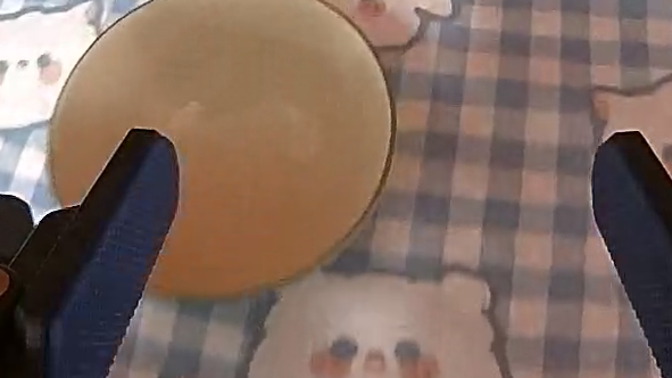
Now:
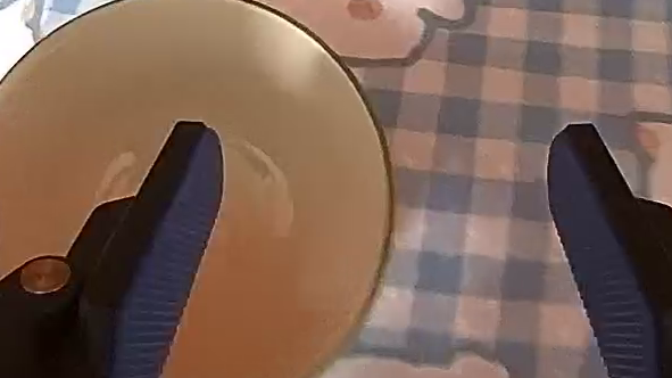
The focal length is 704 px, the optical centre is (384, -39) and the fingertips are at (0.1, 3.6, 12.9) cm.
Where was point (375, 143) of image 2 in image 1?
[385, 100]
